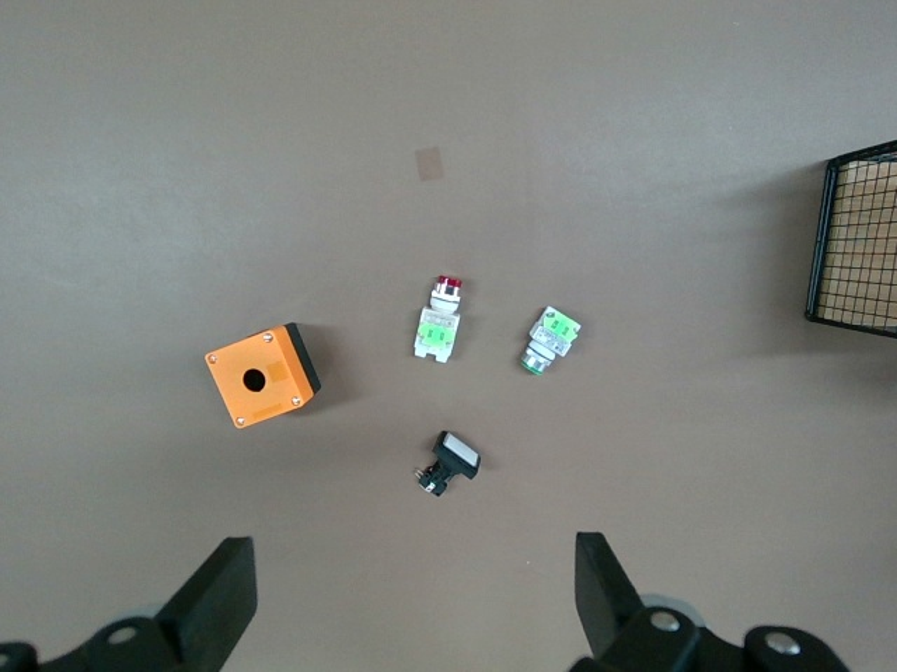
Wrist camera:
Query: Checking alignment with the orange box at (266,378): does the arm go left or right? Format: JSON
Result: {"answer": "left"}
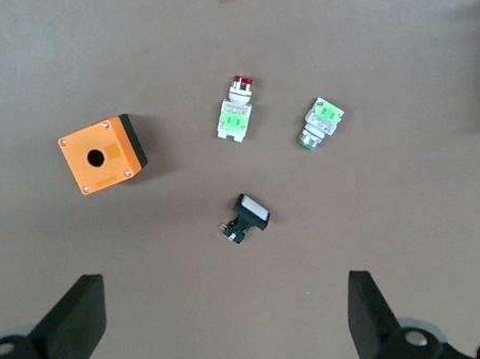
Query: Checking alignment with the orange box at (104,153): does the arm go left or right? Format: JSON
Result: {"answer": "left"}
